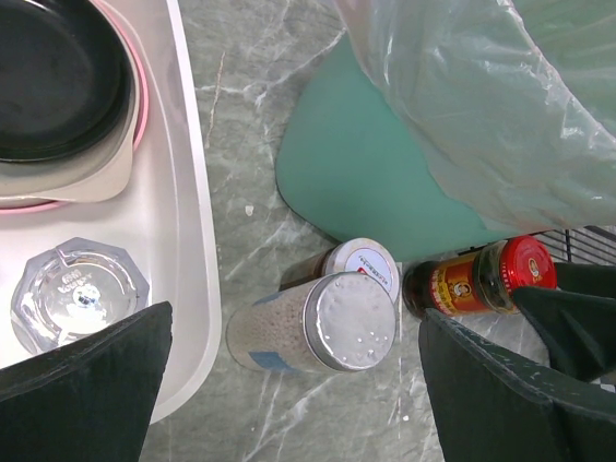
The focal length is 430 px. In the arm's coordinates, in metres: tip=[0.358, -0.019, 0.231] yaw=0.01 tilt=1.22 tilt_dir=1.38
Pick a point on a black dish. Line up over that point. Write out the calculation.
Black dish: at (46, 66)
Spot straight below the gripper: (184, 349)
Gap right in the image ≈ -0.113 m
Gap up in the image ≈ 0.191 m
Image right, in the arm's axes = (cos(yaw), sin(yaw)) = (cos(0.01), sin(0.01)) = (1.000, 0.010)
Image up, in the arm's axes = (-sin(yaw), cos(yaw)) = (-0.010, 1.000)
Move = gap right · image right + gap up · image up = -0.113 · (1.000, 0.010) + 0.191 · (-0.010, 1.000) = (-0.115, 0.190) m
New position = tip + move = (0.358, -0.019) + (-0.115, 0.190) = (0.243, 0.171) m
Length of the move = √((-0.115)² + 0.190²) = 0.222 m
Lined up before the move (within 0.02 m)? 0.222 ≥ 0.02, so no
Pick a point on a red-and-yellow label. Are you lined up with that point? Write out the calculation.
Red-and-yellow label: at (454, 295)
Spot straight below the gripper: (184, 349)
Gap right in the image ≈ 0.243 m
Gap up in the image ≈ 0.064 m
Image right, in the arm's axes = (cos(yaw), sin(yaw)) = (cos(0.01), sin(0.01)) = (1.000, 0.010)
Image up, in the arm's axes = (-sin(yaw), cos(yaw)) = (-0.010, 1.000)
Move = gap right · image right + gap up · image up = 0.243 · (1.000, 0.010) + 0.064 · (-0.010, 1.000) = (0.242, 0.066) m
New position = tip + move = (0.358, -0.019) + (0.242, 0.066) = (0.600, 0.047) m
Length of the move = √(0.242² + 0.066²) = 0.251 m
Lined up (within 0.02 m)? 0.251 ≥ 0.02, so no
